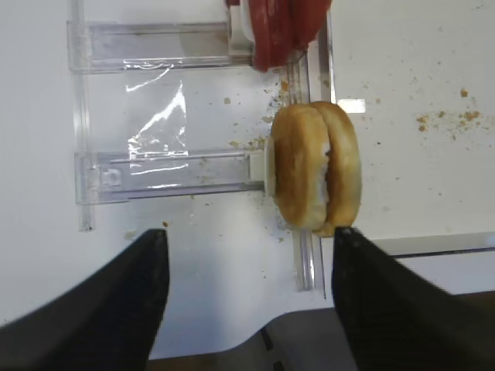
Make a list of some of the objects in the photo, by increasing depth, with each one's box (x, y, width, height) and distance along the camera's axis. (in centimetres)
1. bread bun: [310, 102, 52, 135]; 22.1 cm
2. bread bun: [271, 104, 59, 126]; 23.0 cm

